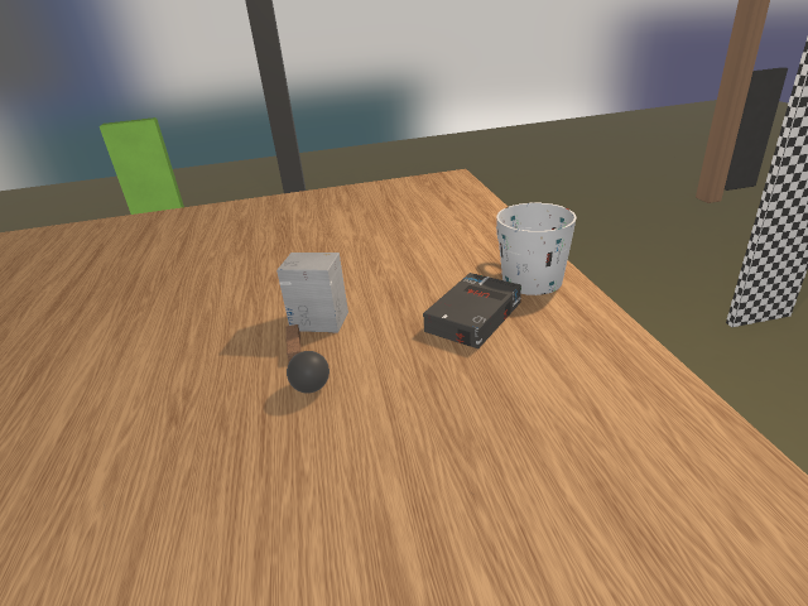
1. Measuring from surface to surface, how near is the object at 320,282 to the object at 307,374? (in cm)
8 centimeters.
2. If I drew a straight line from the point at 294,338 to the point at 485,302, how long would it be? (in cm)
22 centimeters.
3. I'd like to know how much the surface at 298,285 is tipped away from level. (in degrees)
90°.
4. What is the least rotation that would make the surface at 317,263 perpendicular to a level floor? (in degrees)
90°.
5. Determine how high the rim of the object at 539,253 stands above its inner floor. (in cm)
9 centimeters.
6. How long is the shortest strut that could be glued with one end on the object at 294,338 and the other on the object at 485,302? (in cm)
14 centimeters.
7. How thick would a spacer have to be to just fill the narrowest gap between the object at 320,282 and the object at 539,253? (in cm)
20 centimeters.
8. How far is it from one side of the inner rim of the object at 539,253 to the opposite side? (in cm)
9 centimeters.
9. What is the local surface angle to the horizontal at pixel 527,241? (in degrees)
85°.
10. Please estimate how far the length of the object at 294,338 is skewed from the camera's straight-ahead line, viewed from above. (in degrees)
9°.
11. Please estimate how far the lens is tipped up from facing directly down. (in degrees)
59°.
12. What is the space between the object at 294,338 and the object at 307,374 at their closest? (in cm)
3 centimeters.
